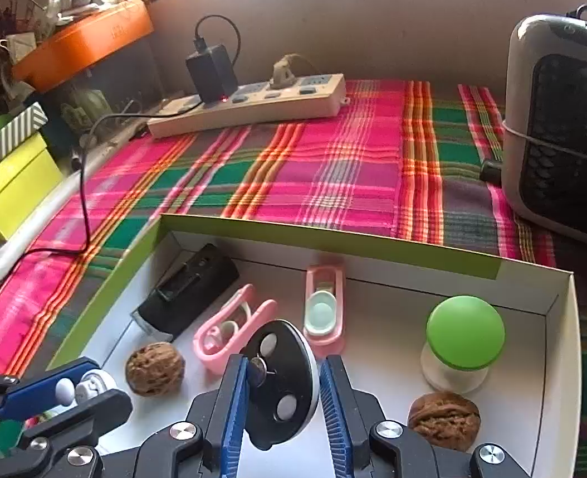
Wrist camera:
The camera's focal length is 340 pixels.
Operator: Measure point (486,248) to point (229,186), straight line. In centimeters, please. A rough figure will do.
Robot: Best guess: 20 centimeters.
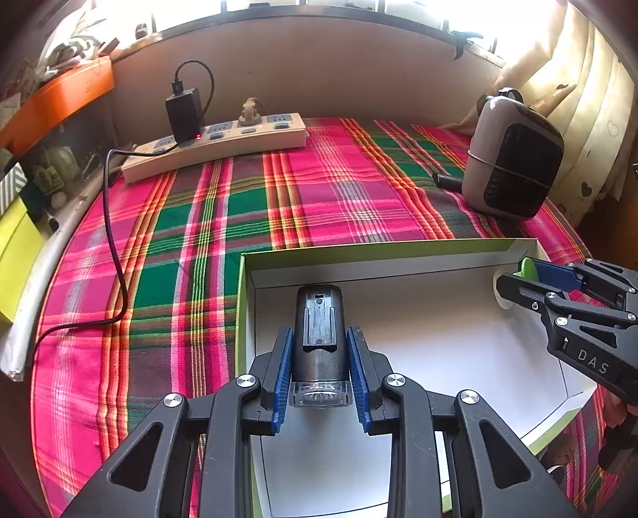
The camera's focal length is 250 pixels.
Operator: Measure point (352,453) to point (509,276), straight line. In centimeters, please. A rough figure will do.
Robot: Best guess: 15 centimeters.
